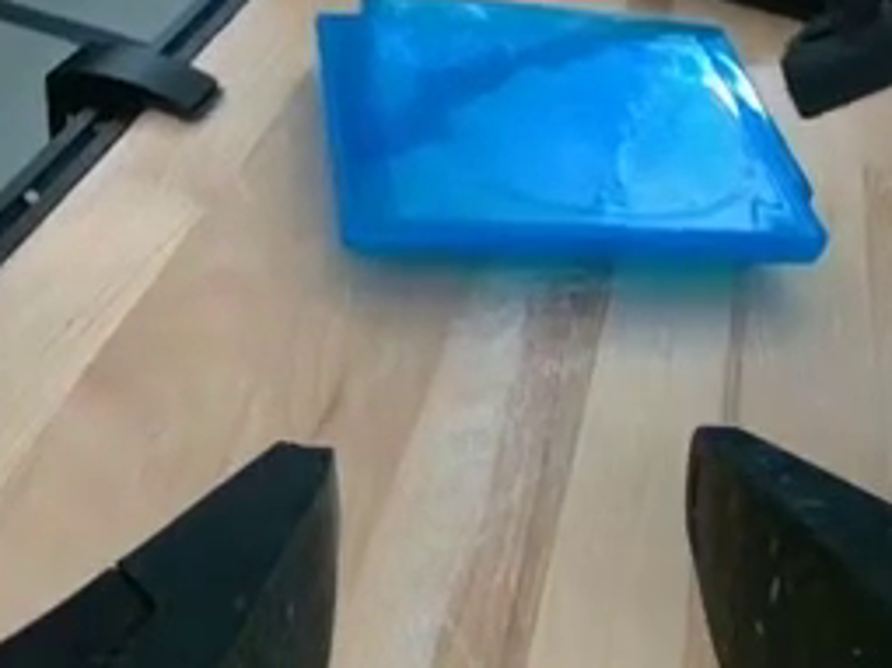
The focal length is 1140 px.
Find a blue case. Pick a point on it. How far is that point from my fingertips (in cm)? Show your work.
Where the fingertips would meet: at (518, 472), depth ≈ 10.9 cm
Blue case: at (547, 131), depth ≈ 43.0 cm
Forward = object depth − fingertip depth = 43.0 − 10.9 = 32.1 cm
Right of the fingertips ≈ 4.2 cm
Down from the fingertips ≈ -7.4 cm
Total distance = √(forward² + right² + down²) = √(32.1² + 4.2² + (-7.4)²) = 33.2 cm
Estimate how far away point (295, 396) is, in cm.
33.0
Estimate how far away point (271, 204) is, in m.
0.397
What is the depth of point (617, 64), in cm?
47.7
